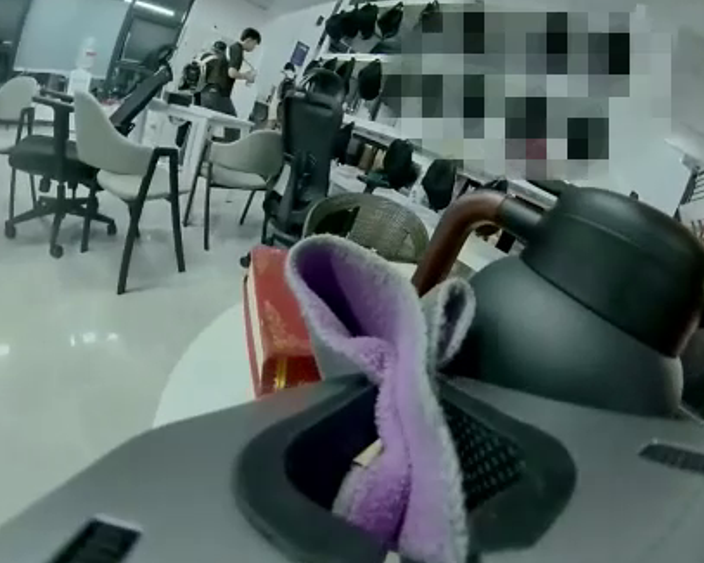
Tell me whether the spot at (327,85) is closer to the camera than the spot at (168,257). Yes
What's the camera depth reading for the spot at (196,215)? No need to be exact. 1897 mm
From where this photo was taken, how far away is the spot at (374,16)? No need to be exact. 1165 mm
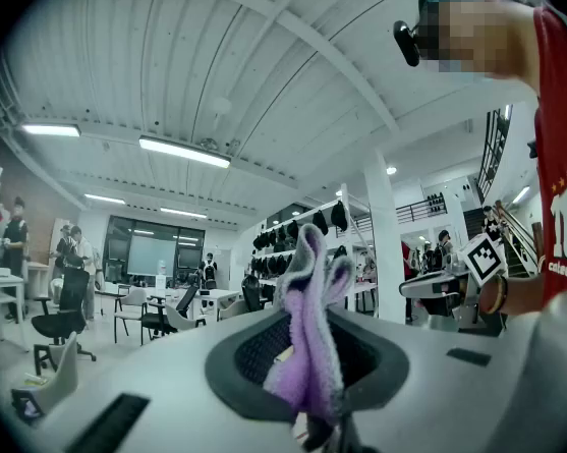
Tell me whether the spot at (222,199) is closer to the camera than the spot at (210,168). No
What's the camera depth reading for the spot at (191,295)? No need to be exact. 1863 mm
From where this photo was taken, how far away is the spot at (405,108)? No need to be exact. 1149 mm
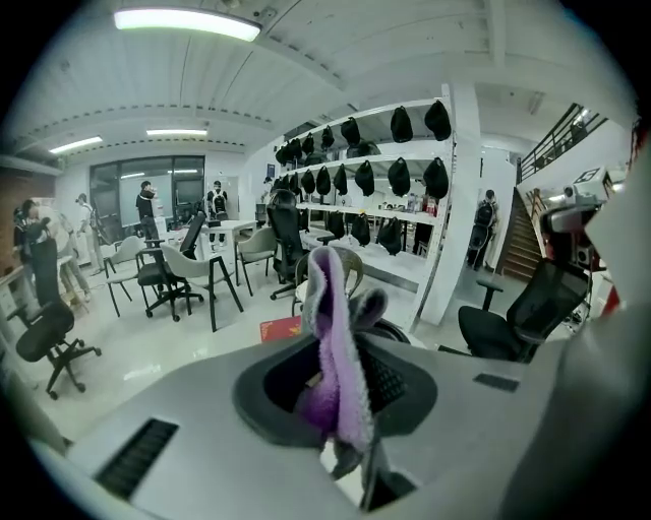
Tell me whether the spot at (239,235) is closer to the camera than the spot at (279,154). No
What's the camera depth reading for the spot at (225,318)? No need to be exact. 1270 mm
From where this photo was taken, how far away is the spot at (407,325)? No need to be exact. 1137 mm
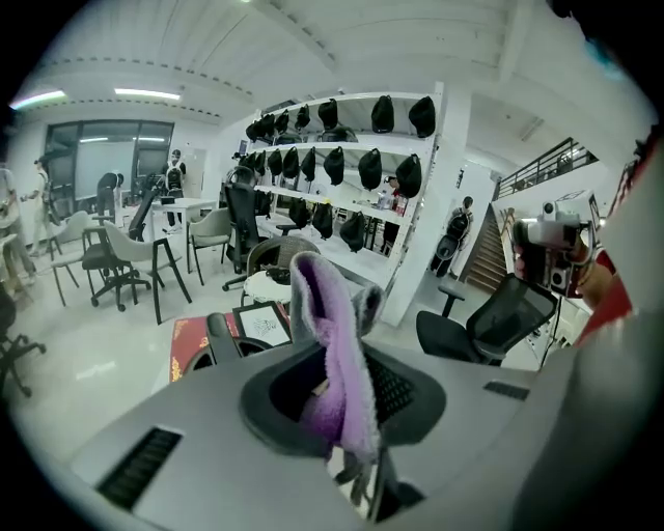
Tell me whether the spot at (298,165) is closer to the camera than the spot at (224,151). Yes
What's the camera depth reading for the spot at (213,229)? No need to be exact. 1222 mm
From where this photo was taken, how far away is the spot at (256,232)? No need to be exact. 1162 mm
